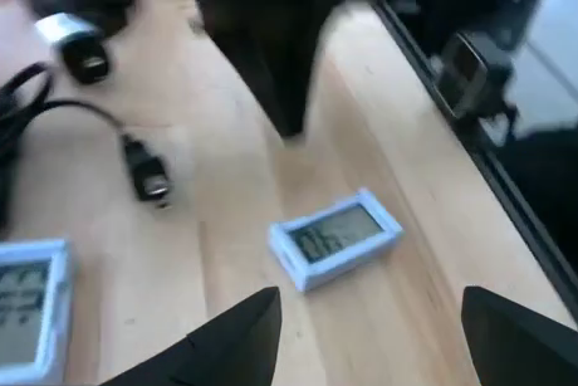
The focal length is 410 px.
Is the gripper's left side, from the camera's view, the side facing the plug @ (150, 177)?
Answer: yes
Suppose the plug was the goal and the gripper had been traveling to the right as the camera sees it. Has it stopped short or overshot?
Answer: overshot
